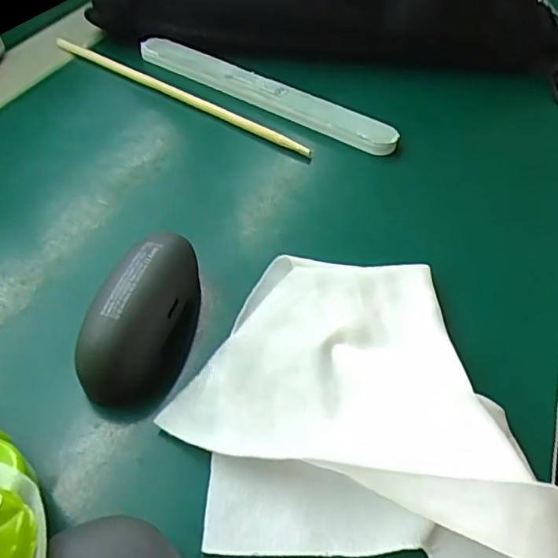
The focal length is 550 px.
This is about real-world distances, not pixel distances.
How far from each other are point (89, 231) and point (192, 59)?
14.7 cm

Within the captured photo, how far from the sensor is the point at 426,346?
196 mm

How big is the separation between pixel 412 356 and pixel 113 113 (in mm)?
212

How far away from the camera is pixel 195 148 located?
0.29 metres

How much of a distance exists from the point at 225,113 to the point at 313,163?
60mm

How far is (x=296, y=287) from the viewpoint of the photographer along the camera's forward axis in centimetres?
21.1

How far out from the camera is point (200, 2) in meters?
0.33

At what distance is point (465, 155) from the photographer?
0.943 ft

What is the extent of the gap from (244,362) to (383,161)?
0.14 m

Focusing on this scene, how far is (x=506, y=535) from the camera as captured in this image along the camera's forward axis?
0.14 metres

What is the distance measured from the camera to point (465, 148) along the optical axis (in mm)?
292

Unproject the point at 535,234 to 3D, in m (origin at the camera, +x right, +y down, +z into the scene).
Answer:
(0.116, -0.020, 0.249)

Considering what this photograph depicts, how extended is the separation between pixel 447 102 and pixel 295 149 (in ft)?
0.35

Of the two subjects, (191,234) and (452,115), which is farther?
(452,115)

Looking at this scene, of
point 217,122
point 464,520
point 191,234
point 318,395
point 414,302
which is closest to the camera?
point 464,520

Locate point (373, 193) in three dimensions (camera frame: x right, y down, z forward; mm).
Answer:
(46, -41, 264)

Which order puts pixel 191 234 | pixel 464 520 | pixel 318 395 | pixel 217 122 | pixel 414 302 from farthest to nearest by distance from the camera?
pixel 217 122, pixel 191 234, pixel 414 302, pixel 318 395, pixel 464 520

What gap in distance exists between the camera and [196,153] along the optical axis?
0.28m

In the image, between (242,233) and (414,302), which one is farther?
(242,233)

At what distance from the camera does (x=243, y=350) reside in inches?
7.78

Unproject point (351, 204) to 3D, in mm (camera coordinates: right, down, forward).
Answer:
(35, -35, 262)

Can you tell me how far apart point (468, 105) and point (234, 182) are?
6.00 inches

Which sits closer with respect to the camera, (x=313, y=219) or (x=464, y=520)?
(x=464, y=520)
